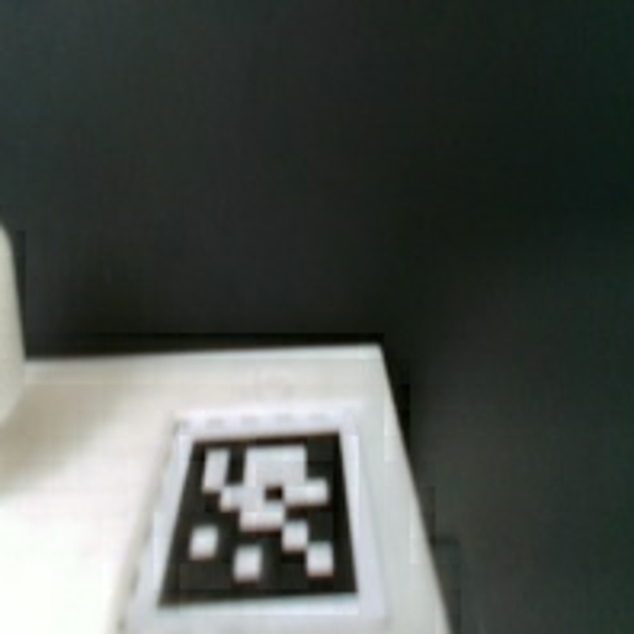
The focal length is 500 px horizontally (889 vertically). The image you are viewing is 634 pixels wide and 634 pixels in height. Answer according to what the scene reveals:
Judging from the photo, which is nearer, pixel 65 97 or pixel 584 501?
pixel 65 97

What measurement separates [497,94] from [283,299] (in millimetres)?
41

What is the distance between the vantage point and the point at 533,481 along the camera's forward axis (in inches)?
3.88

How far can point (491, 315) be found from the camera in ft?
0.30

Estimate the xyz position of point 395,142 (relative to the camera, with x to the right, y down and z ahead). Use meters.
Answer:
(0.013, -0.016, 0.084)

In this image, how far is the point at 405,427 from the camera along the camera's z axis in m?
0.09

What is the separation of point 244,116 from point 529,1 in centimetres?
4.7

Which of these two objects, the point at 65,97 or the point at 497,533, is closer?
the point at 65,97

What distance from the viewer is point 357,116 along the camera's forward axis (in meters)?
0.08

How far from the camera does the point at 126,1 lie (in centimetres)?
7.6

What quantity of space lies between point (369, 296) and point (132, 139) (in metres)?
0.04

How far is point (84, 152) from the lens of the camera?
8.0 centimetres

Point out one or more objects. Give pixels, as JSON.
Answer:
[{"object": "square tag", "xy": [264, 520]}]

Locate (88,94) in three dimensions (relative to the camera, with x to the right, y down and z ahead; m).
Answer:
(-0.036, -0.019, 0.078)

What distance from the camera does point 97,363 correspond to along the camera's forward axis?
8.5 centimetres

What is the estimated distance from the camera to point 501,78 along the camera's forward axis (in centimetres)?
8.3

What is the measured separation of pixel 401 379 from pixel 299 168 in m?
0.03
